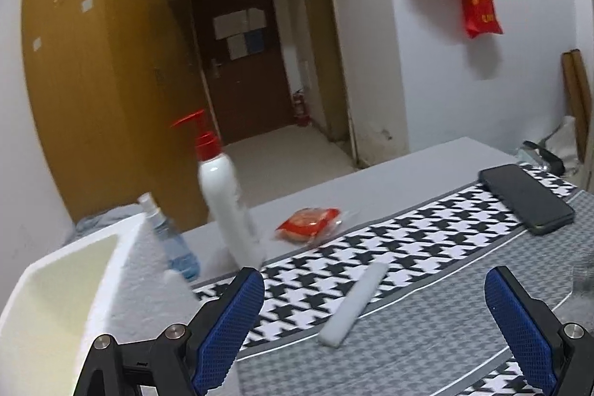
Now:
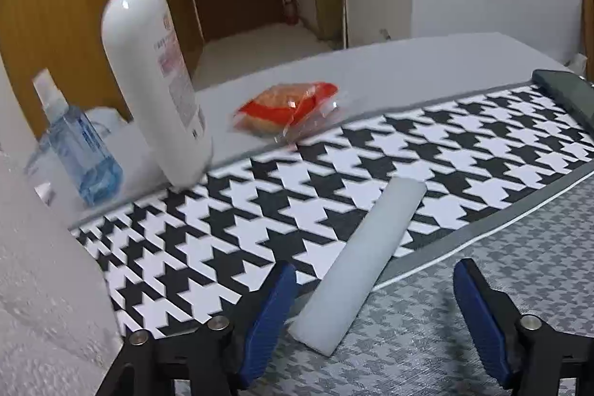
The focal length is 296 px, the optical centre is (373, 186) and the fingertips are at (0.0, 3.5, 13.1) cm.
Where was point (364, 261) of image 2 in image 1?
[354, 305]
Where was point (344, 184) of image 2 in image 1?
[345, 268]
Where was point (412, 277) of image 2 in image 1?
[379, 311]
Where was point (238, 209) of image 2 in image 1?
[286, 284]
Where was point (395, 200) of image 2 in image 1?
[371, 274]
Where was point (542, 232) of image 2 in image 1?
[459, 283]
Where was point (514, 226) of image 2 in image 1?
[440, 282]
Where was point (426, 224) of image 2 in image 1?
[388, 285]
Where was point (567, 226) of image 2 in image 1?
[477, 278]
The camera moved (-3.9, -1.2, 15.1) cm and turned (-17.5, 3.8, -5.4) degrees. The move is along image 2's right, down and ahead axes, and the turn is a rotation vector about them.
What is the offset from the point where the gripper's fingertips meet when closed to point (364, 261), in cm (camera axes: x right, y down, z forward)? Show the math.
Match in image 1: (354, 305)
Lens distortion: too large to triangulate
Estimated depth ~ 13.9 cm
Right of the camera = (x - centre x) * depth / focal length = (364 - 373) * 13.9 / 296 = -0.4 cm
Down from the camera = (y - centre y) * depth / focal length = (261 - 186) * 13.9 / 296 = 3.5 cm
Offset = (right, down, depth) - fingertips = (-0.4, 3.5, 13.9) - (0.0, 3.5, 13.1) = (-0.4, 0.0, 0.8) cm
Between the fingers? maybe
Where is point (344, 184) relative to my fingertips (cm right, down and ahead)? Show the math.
Match in image 1: (345, 268)
Lens distortion: small
Corrected for the turn = (345, 268) rotated by (17.5, -3.8, 5.4) degrees = (323, 172)
Disparity in x = 323 - 344 = -21 px
Pixels from centre = 323 - 373 = -50 px
Depth = (focal length * move right - pixels from centre * move ahead) / disparity = (296 * (-3.9) - (-50) * 15.1) / (-21) = (-1154.4 - (-755)) / (-21) = -399.4 / (-21) = 19.0 cm
Right of the camera = (x - centre x) * depth / focal length = (344 - 373) * 19.0 / 296 = -1.9 cm
Down from the camera = (y - centre y) * depth / focal length = (184 - 186) * 19.0 / 296 = -0.1 cm
Offset = (right, down, depth) - fingertips = (-1.9, -0.1, 19.0) - (0.0, 3.5, 13.1) = (-1.9, -3.6, 5.9) cm
Between the fingers? no
